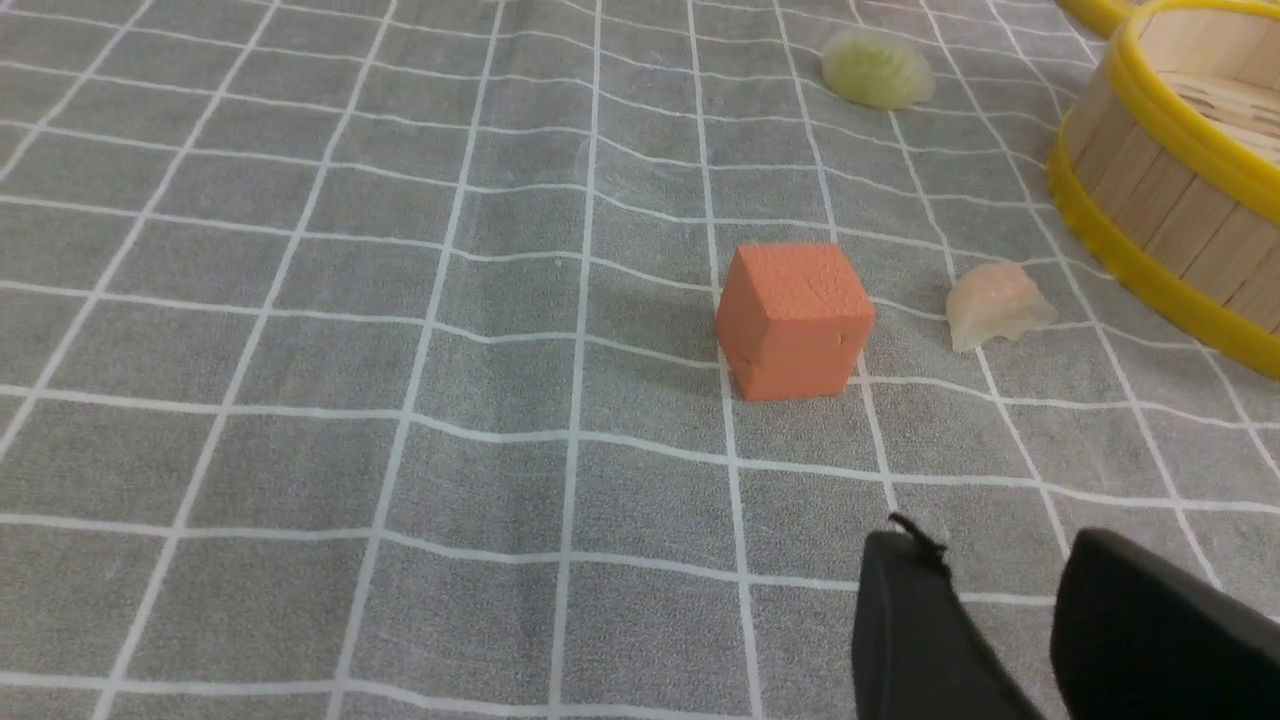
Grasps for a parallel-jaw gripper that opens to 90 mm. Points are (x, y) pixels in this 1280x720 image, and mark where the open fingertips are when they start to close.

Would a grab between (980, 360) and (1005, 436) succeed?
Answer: No

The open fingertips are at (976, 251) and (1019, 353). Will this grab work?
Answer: Yes

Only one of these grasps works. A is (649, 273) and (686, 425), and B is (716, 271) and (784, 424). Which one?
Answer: B

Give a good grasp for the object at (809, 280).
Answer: [[687, 349], [873, 337]]

